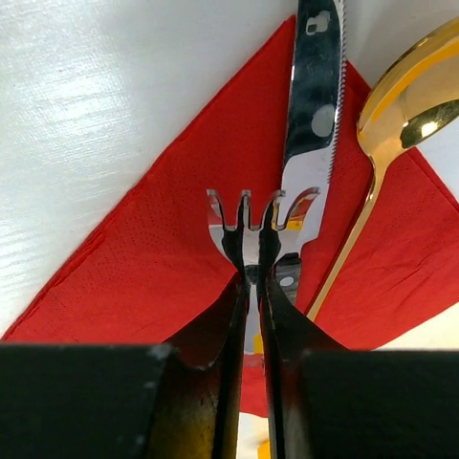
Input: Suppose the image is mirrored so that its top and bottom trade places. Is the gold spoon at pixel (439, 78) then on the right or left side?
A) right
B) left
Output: A)
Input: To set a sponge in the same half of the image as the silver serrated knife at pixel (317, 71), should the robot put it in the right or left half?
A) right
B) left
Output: A)
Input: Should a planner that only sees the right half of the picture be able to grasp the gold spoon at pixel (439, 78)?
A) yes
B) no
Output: A)
